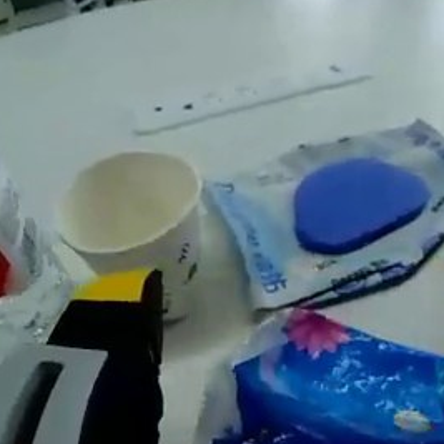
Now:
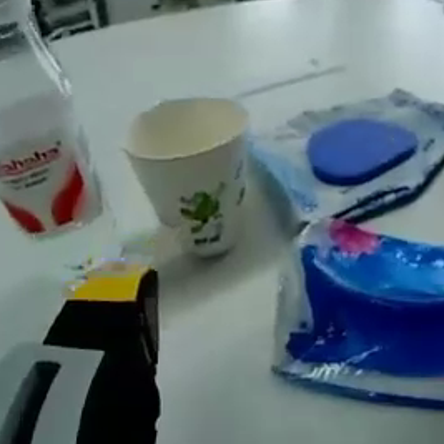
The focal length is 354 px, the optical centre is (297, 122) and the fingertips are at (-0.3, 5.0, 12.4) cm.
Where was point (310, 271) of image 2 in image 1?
[241, 386]
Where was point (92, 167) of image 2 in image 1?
[21, 241]
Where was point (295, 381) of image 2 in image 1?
out of view
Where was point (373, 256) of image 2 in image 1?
[333, 360]
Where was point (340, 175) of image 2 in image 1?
[322, 242]
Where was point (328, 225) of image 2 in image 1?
[286, 318]
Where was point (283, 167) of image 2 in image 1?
[258, 223]
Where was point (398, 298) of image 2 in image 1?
[348, 424]
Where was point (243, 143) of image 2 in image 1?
[198, 214]
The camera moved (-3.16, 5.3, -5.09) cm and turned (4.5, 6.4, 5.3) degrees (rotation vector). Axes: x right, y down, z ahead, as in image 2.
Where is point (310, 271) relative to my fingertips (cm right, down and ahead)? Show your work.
Match in image 1: (241, 386)
Lens distortion: too large to triangulate
Depth ≈ 15.9 cm
Right of the camera ≈ 0.6 cm
Down from the camera ≈ 7.1 cm
From the fingertips = (right, down, depth) − fingertips = (0.6, 7.1, 15.9) − (-0.3, 5.0, 12.4) = (0.9, 2.1, 3.5) cm
Is that point where the fingertips would close? no
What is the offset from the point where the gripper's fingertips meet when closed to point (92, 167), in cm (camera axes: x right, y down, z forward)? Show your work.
Match in image 1: (21, 241)
Lens distortion: too large to triangulate
Depth ≈ 14.8 cm
Right of the camera ≈ -9.9 cm
Down from the camera ≈ 2.1 cm
From the fingertips = (right, down, depth) − fingertips = (-9.9, 2.1, 14.8) − (-0.3, 5.0, 12.4) = (-9.6, -2.9, 2.4) cm
Is that point where the fingertips would close? no
